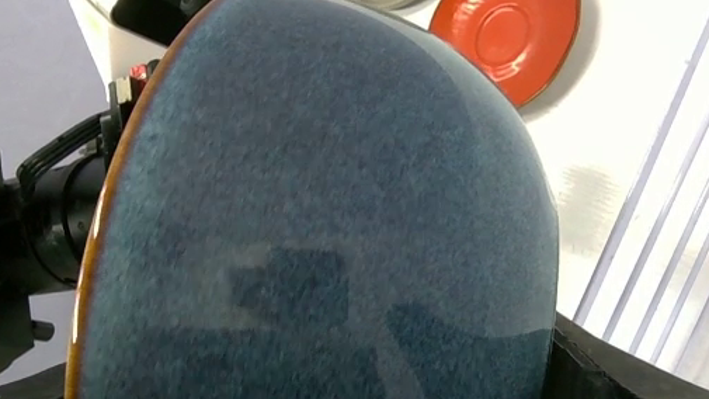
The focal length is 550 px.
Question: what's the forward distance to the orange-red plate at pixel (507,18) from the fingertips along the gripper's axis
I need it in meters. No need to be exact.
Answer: approx. 0.28m

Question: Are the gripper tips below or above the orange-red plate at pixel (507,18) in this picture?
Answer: below

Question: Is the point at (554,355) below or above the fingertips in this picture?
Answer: below

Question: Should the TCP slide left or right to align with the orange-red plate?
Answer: right

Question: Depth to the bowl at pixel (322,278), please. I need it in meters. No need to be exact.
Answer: approx. 0.07m

